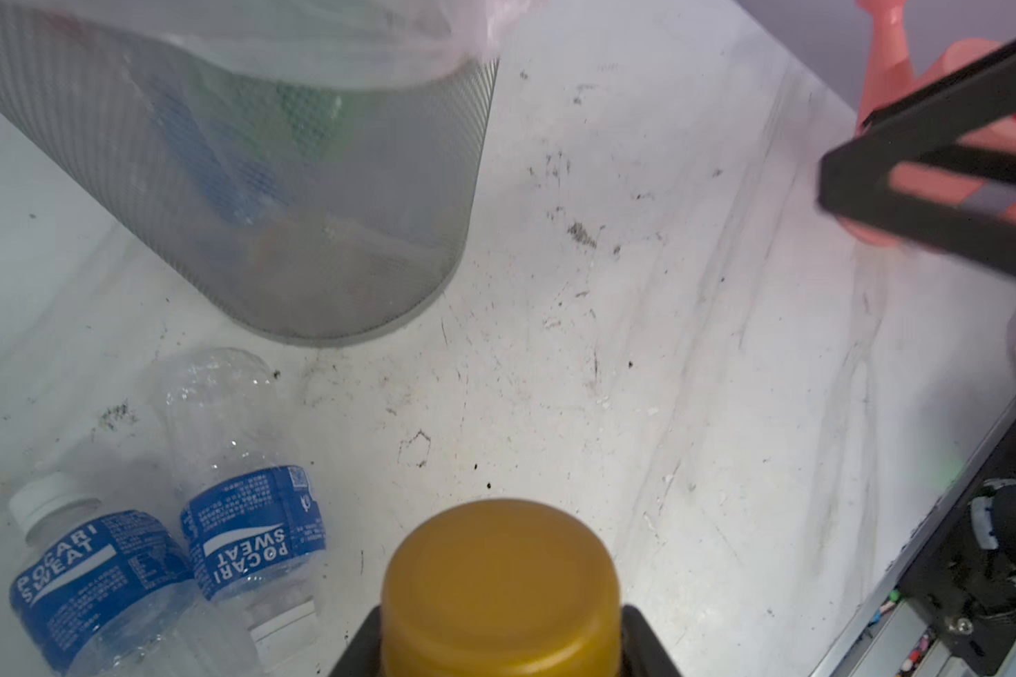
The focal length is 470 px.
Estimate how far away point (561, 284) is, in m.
0.376
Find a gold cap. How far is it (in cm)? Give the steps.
Pixel: (499, 609)
Edge pixels: (382, 639), (620, 639)
Apparent size = 620 - 382 = 238 px
True size: about 3.4 cm
Depth = focal length * true size / apparent size = 470 * 3.4 / 238 = 6.7 cm
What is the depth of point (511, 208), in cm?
39.5
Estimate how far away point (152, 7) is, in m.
0.108
